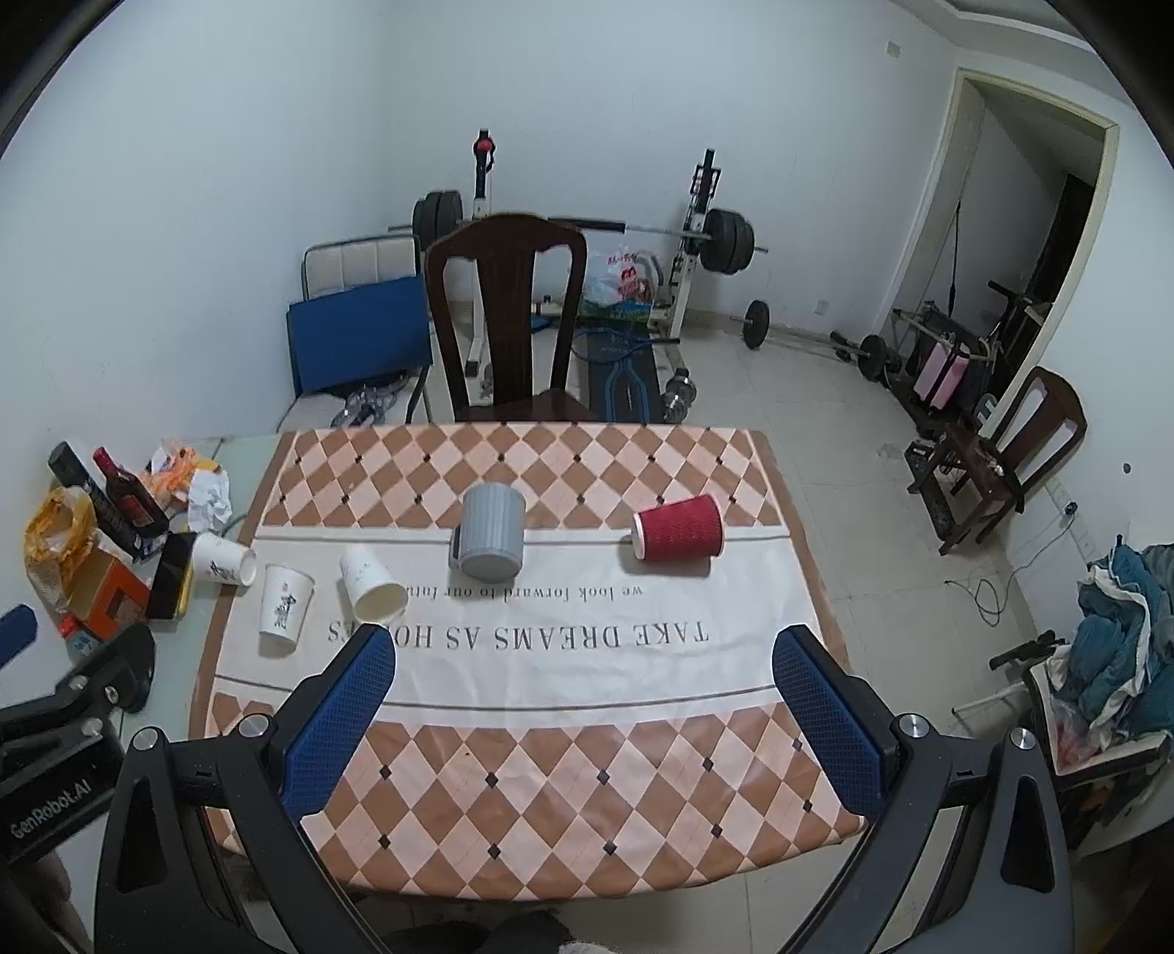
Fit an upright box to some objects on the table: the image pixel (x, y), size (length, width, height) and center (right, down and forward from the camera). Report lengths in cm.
- white paper cup: [287, 592], [8.4, 6.3, 6.7], [-38.4, 16.6, 47.2] cm
- white paper cup: [374, 596], [8.9, 7.0, 7.1], [-27.3, 12.9, 51.7] cm
- gray mug: [486, 545], [10.3, 10.1, 8.6], [-13.2, 7.8, 57.1] cm

